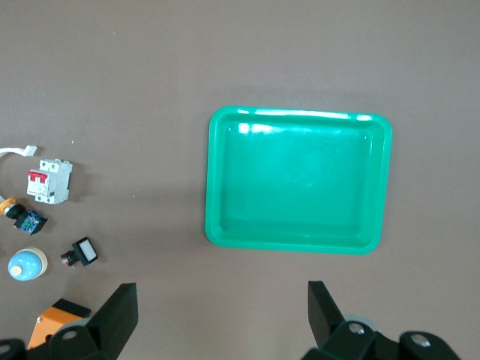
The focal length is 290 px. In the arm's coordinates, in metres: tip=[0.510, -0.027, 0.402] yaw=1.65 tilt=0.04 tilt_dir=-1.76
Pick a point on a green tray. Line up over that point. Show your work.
Green tray: pixel (297, 176)
Going straight down, the gripper lands at: (242, 189)
Offset right in the picture ≈ 0.105 m
Offset up in the picture ≈ 0.025 m
Picture right, in the arm's axes = (cos(yaw), sin(yaw)) = (cos(1.65), sin(1.65)) = (-0.079, 0.997)
Picture up, in the arm's axes = (-sin(yaw), cos(yaw)) = (-0.997, -0.079)
Move = offset right × picture right + offset up × picture up = 0.105 × (-0.079, 0.997) + 0.025 × (-0.997, -0.079) = (-0.033, 0.103) m
New position = tip + move = (0.510, -0.027) + (-0.033, 0.103) = (0.477, 0.076) m
Distance to move = √((-0.033)² + 0.103²) = 0.108 m
Lined up to begin with (within 0.02 m)? 0.108 ≥ 0.02, so no
